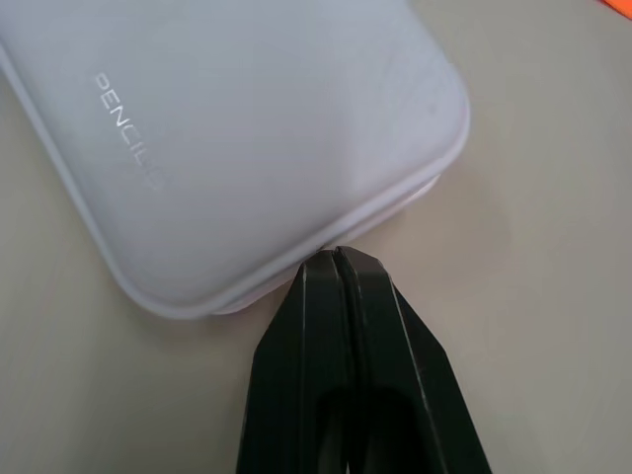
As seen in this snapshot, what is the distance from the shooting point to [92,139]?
9.2 centimetres

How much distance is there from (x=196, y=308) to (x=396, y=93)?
0.226 ft

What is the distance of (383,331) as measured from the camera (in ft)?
0.201

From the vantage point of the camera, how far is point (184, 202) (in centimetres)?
8.7

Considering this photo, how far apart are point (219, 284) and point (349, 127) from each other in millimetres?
46

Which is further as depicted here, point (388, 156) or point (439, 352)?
point (388, 156)

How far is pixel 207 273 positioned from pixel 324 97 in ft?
0.161

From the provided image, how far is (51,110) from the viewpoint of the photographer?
0.313 ft

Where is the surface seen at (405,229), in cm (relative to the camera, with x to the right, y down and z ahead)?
(2.7, -0.2, 11.0)

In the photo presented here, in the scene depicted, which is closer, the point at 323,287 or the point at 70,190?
the point at 323,287

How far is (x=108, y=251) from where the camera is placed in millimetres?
92

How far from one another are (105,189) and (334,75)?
0.061 metres

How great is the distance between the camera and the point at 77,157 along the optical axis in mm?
92

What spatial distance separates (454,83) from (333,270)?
61 millimetres

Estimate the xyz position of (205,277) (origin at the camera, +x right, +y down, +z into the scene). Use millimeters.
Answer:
(-23, 9, 85)

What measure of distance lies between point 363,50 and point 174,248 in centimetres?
6.6

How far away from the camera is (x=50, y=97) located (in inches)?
3.79

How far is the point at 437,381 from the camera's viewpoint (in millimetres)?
56

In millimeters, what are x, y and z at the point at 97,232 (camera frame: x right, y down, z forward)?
(-52, -1, 94)

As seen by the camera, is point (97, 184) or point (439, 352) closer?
point (439, 352)

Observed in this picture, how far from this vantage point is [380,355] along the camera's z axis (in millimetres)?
58
